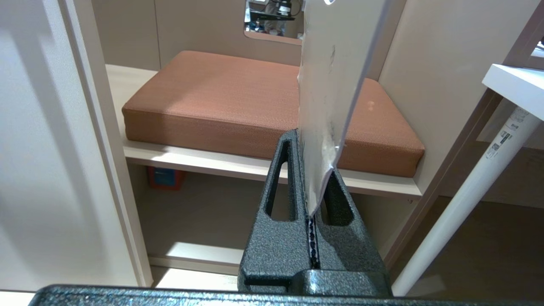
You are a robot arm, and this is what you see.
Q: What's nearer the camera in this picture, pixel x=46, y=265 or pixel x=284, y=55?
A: pixel x=46, y=265
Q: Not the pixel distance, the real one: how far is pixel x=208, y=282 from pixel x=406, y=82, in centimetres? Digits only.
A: 80.6
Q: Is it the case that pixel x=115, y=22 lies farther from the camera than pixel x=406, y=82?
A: Yep.
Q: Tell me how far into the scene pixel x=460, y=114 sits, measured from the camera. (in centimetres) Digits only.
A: 52.0
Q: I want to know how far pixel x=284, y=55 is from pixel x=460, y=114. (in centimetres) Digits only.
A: 58.2
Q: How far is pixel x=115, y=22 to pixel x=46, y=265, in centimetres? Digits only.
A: 74.1
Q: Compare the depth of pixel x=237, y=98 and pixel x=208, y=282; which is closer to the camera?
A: pixel x=237, y=98
